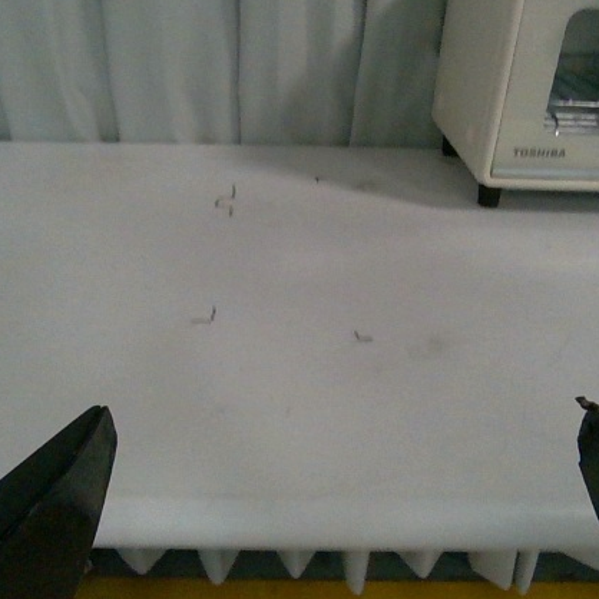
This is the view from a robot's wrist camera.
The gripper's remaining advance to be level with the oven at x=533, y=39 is 39.7 centimetres.
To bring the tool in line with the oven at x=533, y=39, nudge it right.
